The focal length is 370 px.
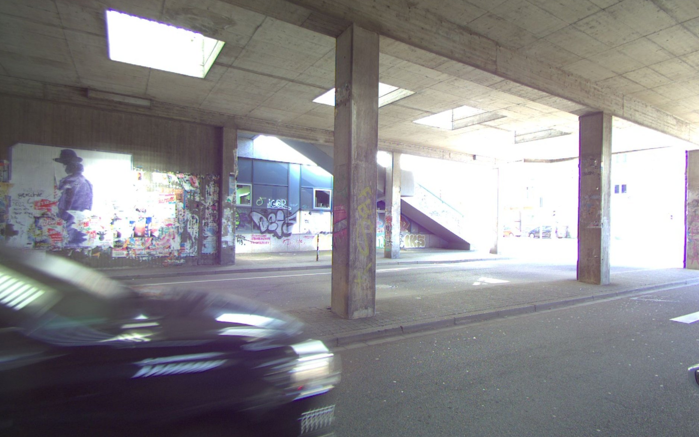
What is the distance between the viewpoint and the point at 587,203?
913 cm

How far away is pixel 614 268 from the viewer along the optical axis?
12.5 metres

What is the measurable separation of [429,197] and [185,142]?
12.3 m

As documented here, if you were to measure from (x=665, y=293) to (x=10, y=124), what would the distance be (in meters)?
16.4

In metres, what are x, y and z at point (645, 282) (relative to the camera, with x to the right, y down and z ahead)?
(7.24, 1.51, 9.03)

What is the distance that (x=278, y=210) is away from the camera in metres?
17.1

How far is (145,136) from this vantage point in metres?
11.2

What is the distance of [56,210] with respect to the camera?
10100mm

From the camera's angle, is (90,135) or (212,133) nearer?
(90,135)

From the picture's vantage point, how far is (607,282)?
8.80 metres

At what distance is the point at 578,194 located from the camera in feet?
30.5

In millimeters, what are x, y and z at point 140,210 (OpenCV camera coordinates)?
(-6318, -231, 11139)

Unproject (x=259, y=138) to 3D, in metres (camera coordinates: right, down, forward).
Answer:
(-4.03, -3.44, 16.55)

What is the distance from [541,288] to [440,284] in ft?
6.92

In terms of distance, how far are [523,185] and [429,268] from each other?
156ft

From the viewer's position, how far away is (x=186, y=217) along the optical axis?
11817 mm

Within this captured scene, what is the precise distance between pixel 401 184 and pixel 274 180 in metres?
5.83

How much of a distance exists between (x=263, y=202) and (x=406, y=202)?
730 centimetres

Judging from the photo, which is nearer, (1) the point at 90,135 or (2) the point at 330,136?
(2) the point at 330,136

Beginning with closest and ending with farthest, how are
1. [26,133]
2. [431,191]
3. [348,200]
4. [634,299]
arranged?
[348,200] < [634,299] < [26,133] < [431,191]

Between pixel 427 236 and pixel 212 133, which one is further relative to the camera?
pixel 427 236

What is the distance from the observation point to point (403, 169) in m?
17.1

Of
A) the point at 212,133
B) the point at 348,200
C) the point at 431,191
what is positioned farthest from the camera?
the point at 431,191
